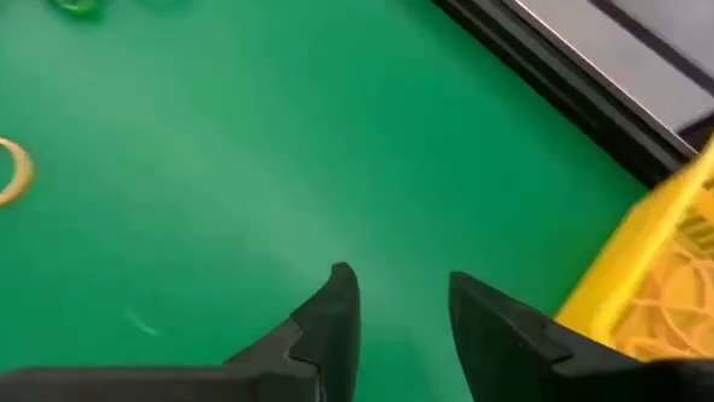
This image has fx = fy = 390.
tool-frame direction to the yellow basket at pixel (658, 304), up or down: Down.
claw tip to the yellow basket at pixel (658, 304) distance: 151 millimetres.
